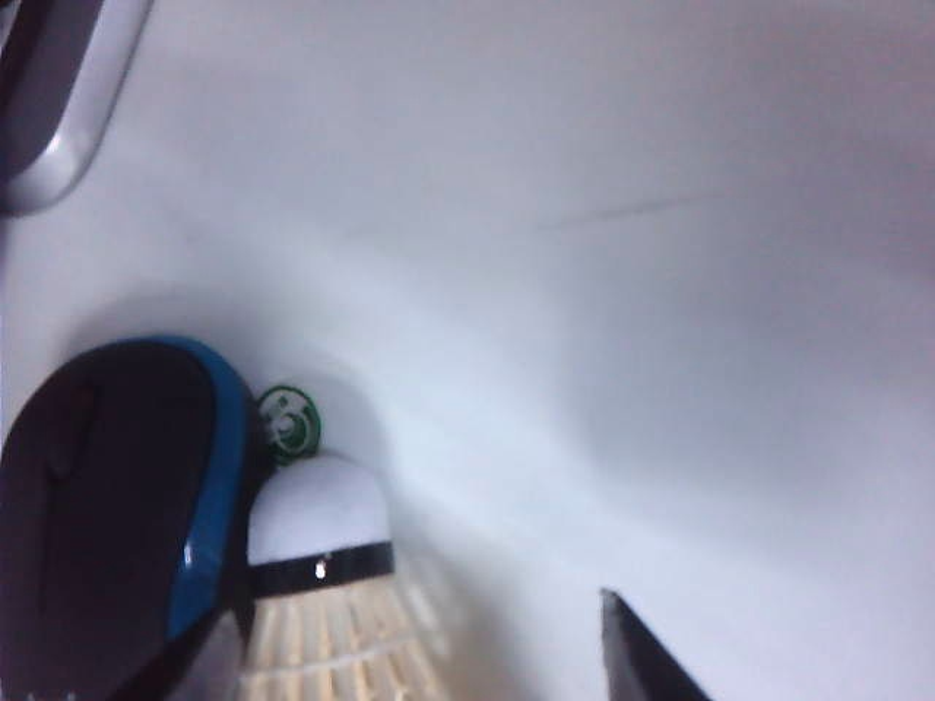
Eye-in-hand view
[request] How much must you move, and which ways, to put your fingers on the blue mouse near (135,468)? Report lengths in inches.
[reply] left: 2.1 / up: 0.1 / forward: 1.2
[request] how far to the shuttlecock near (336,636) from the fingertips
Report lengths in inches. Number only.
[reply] 0.9
